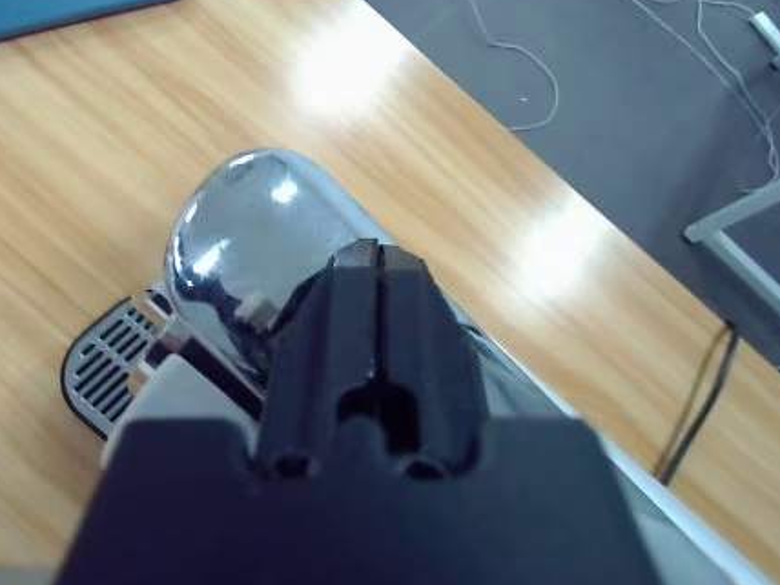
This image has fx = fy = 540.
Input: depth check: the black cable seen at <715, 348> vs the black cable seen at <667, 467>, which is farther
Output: the black cable seen at <715, 348>
